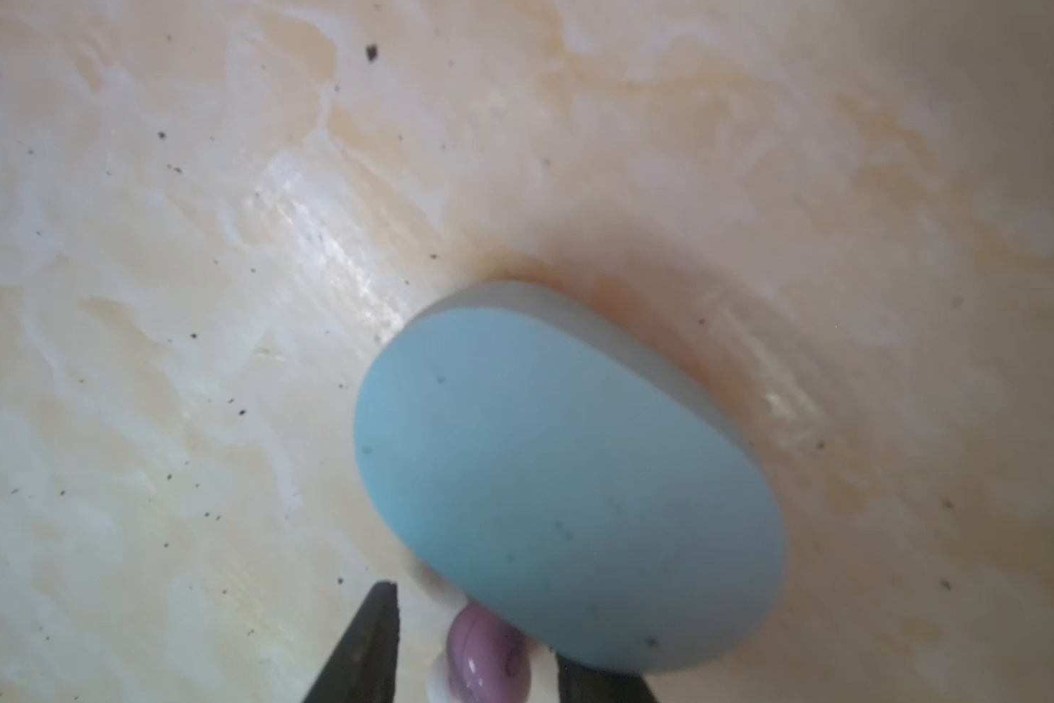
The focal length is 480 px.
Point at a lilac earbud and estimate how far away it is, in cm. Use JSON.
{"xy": [484, 672], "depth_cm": 9.0}
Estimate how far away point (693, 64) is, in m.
0.07
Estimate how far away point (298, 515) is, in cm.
10.8
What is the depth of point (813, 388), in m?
0.07
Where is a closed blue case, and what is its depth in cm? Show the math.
Location: (568, 480)
Opposite edges: (380, 353), (766, 612)
Span in the image = √((766 − 380)² + (612 − 353)²) = 465 px
True span ≈ 5.9 cm
Depth = focal length × true span / span in the image = 480 × 5.9 / 465 = 6.1 cm
